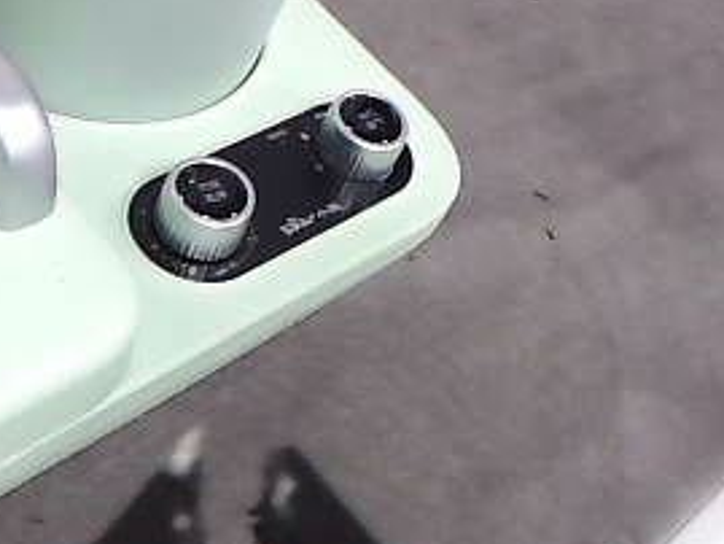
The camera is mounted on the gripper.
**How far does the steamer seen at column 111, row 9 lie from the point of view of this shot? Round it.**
41 cm, roughly.

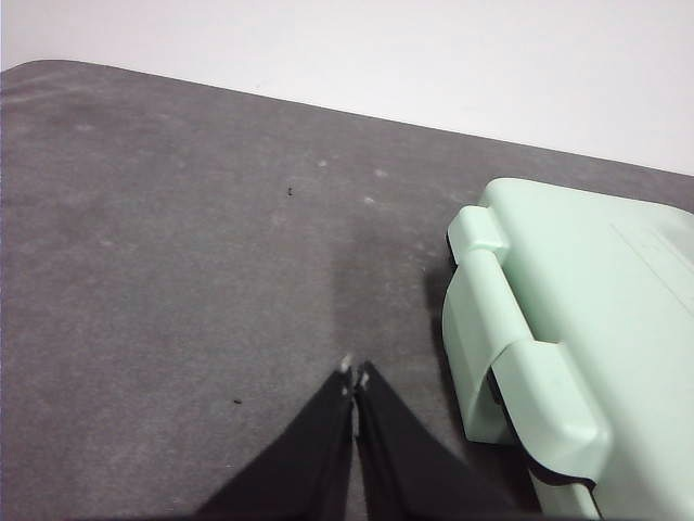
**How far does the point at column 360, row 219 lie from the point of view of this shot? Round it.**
44 cm, roughly.

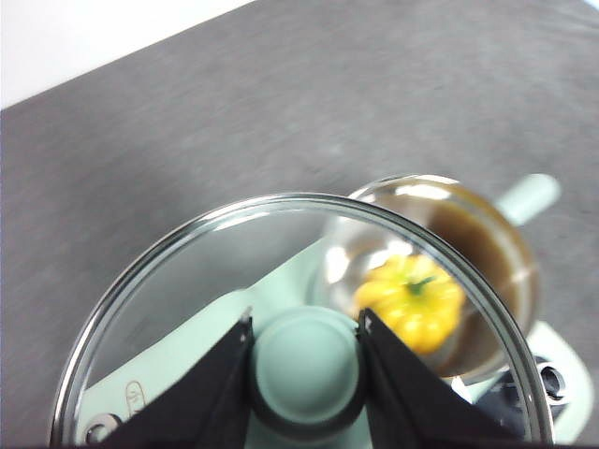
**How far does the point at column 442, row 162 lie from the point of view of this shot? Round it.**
53 cm, roughly.

